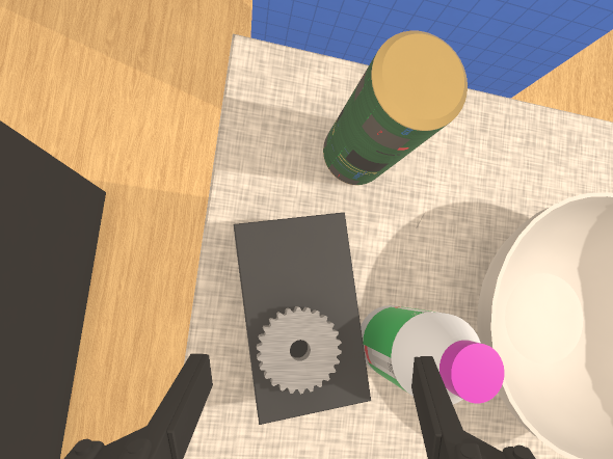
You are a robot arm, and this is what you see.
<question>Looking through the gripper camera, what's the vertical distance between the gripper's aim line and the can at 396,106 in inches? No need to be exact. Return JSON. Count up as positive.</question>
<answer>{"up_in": 4}</answer>
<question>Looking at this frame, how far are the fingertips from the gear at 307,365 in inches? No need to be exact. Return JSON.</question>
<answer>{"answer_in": 4}</answer>
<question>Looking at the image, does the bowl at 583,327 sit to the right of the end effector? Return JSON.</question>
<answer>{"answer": true}</answer>
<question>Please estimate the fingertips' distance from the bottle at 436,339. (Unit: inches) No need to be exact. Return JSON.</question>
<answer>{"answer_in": 4}</answer>
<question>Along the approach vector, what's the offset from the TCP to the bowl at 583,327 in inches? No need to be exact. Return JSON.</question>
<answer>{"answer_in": 7}</answer>
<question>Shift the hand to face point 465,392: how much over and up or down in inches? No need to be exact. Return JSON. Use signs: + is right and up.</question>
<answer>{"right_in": 3, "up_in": -2}</answer>
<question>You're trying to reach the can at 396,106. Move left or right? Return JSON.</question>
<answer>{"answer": "right"}</answer>
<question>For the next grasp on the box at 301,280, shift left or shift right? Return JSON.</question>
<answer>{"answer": "left"}</answer>
